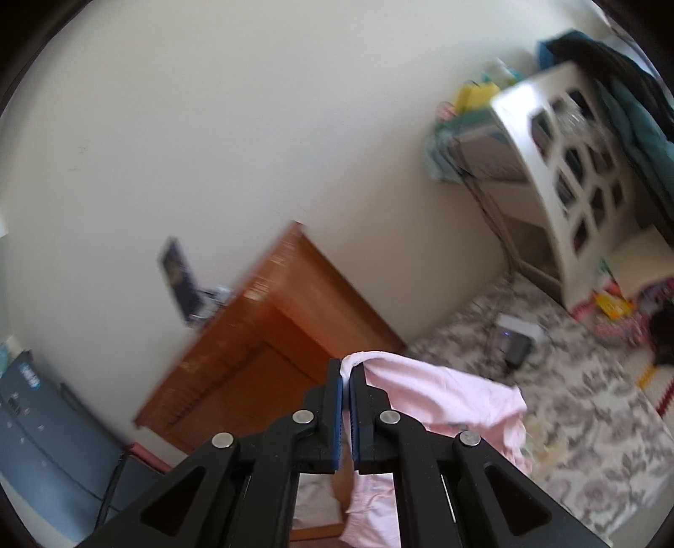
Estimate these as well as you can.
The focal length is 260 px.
depth order point column 191, row 299 vs point column 371, row 257 - farther = Point column 371, row 257.
front-most of point column 493, row 261, point column 483, row 118 = Point column 483, row 118.
distance from point column 309, row 181 to point column 493, row 261 = 55.1 cm.
camera-to-point column 534, row 369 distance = 41.6 cm.
camera-to-point column 162, row 233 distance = 58.6 cm.
estimated depth of point column 309, row 181 = 56.0 cm.
